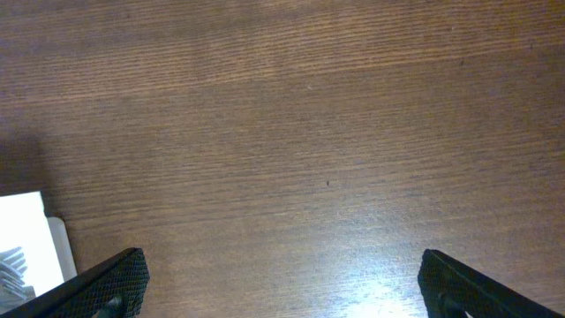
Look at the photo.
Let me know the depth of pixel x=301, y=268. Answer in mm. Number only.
233
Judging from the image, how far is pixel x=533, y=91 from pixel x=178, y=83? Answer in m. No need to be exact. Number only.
0.28
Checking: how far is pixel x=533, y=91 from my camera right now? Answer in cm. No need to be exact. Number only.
22
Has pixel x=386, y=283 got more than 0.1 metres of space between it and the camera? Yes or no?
Yes
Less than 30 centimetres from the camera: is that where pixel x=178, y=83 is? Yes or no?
Yes
